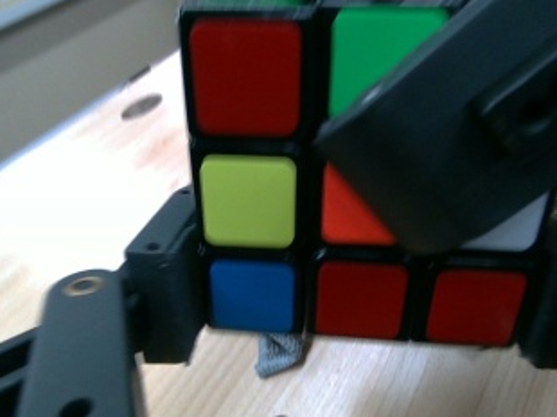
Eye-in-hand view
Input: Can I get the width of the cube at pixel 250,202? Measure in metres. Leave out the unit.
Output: 0.018
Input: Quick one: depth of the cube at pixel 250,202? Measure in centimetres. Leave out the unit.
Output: 7.5
